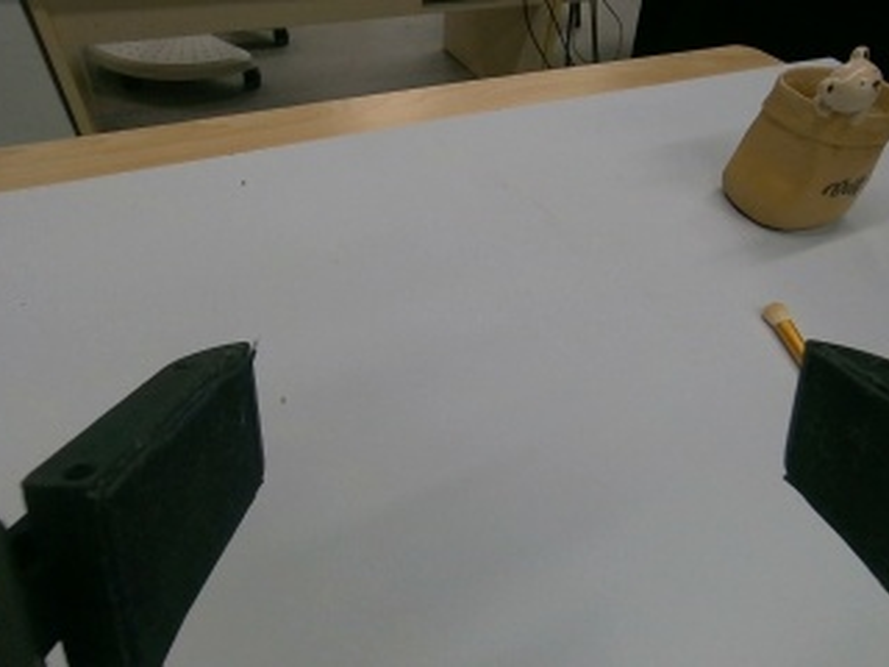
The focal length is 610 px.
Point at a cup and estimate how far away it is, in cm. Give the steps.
Pixel: (809, 157)
Edge pixels: (763, 106), (870, 171)
Span in pixels = √((870 - 763)² + (171 - 106)²) = 125 px
Real span ≈ 7.3 cm
Distance = focal length × real span / span in pixels = 610 × 7.3 / 125 = 35.6 cm
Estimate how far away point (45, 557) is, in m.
0.060
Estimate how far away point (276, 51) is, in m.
2.002
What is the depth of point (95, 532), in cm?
5.9
